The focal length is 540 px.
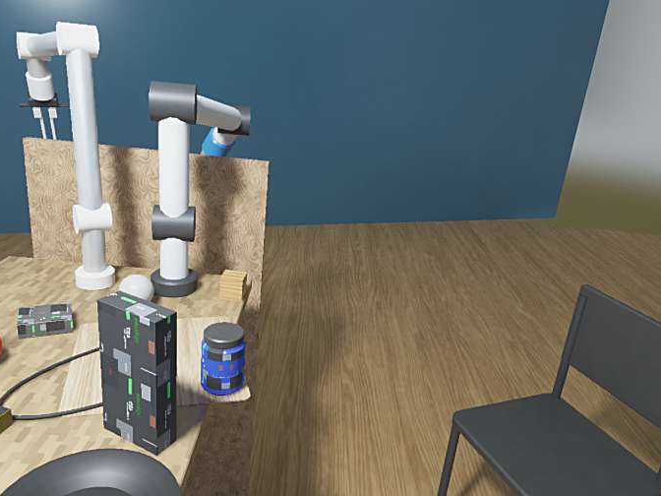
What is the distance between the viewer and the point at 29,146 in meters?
1.299

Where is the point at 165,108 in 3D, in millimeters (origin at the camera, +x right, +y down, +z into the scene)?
(-308, -260, 1006)

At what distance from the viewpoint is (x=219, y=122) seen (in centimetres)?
124.4

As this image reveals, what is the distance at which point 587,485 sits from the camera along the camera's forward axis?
1365 mm

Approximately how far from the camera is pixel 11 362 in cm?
87.1

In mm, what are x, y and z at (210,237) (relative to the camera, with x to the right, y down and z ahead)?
(-306, -26, 1378)

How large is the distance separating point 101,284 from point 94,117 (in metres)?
0.343

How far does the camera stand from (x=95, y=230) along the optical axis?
110.8cm

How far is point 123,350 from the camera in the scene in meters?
0.683

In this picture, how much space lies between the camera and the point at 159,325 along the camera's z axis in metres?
0.650

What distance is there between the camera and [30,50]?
48.78 inches

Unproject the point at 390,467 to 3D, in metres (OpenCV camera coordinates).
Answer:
(0.221, 0.821, 2.004)

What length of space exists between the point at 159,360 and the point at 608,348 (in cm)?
134.6

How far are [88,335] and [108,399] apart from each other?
28.2 cm

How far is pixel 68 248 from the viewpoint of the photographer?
1388mm

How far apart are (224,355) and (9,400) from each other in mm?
314

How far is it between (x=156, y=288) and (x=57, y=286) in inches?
8.20
